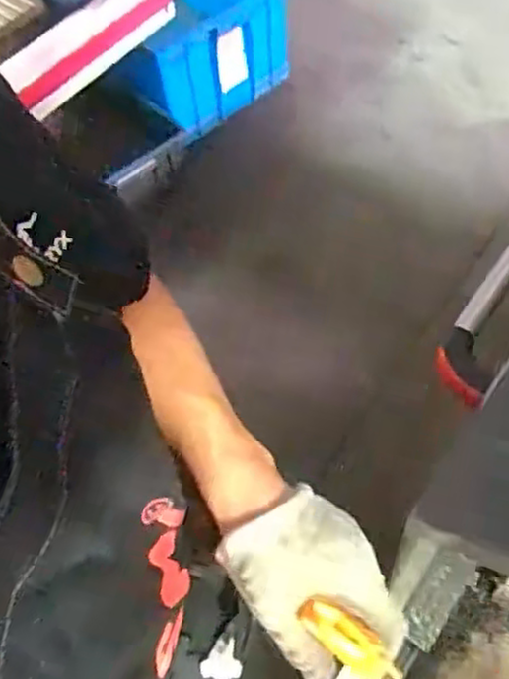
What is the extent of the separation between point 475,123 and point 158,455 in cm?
187.8

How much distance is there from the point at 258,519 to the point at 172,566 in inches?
3.00

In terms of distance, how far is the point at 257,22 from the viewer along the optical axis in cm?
202.4

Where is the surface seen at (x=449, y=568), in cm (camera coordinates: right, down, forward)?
(19.3, 22.6, 69.3)

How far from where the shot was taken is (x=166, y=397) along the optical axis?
453 millimetres

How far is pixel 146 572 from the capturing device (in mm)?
419

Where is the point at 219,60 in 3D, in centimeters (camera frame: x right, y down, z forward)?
(-8.8, -73.1, 186.2)

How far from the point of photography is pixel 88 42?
129.1 cm

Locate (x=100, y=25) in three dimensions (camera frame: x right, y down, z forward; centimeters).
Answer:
(-26.1, -54.1, 124.0)

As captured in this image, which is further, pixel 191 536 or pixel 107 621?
pixel 191 536

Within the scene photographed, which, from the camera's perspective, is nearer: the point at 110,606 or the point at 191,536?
the point at 110,606

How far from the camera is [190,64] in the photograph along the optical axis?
181.3 cm

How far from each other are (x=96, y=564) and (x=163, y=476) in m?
0.082

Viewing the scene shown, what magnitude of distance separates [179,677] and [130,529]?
164 mm

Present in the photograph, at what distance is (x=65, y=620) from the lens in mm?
332

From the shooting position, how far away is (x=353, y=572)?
0.412m

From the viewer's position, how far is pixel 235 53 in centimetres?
187.4

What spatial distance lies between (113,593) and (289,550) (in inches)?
3.81

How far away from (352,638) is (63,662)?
149 millimetres

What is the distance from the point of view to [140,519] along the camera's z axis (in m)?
0.421
